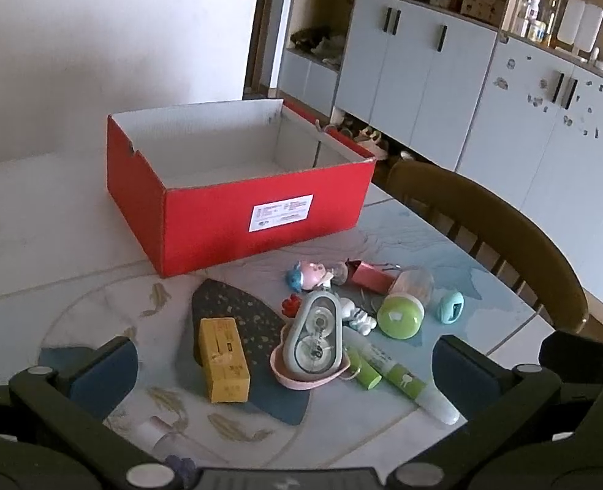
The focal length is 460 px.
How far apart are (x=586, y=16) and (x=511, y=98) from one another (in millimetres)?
632

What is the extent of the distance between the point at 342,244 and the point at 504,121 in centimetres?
180.8

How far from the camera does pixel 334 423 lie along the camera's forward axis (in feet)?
1.217

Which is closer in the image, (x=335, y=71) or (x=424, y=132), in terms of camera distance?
(x=424, y=132)

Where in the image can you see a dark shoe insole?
(242, 313)

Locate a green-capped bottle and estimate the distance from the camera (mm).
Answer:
(404, 307), 447 mm

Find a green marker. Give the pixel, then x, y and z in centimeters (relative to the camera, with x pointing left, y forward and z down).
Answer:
[404,384], at (-9.5, 40.1, 12.8)

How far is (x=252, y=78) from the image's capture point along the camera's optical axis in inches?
133.55

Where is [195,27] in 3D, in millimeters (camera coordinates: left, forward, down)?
(332, 1312, -689)

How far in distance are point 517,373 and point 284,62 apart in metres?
3.434

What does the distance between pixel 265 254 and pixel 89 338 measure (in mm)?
232

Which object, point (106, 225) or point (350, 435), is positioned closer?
point (350, 435)

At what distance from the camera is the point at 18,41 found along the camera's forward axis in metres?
0.993

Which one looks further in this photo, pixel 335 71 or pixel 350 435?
pixel 335 71

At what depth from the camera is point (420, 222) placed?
2.233 feet

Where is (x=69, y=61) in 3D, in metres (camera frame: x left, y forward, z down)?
(0.667, 1.127, -0.526)

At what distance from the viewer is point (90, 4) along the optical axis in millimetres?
1067

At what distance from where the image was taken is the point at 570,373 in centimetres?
14.2

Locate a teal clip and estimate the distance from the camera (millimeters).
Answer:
(450, 307), 486 millimeters

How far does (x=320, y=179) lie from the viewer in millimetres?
522

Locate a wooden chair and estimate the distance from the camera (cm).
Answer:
[493, 227], 73.4 cm

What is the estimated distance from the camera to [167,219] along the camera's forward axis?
425mm

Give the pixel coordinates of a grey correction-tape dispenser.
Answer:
(312, 338)
